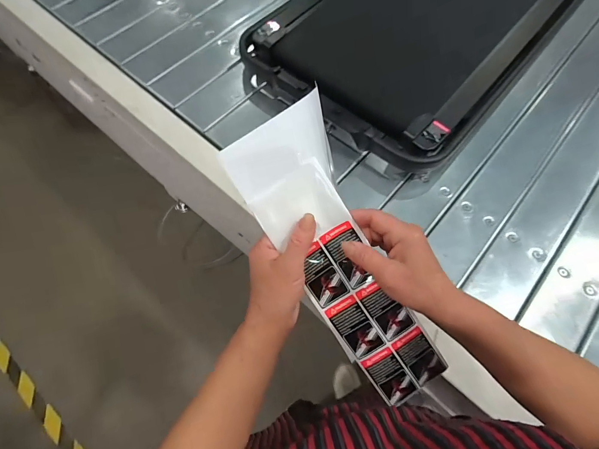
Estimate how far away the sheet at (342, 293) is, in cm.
33.7
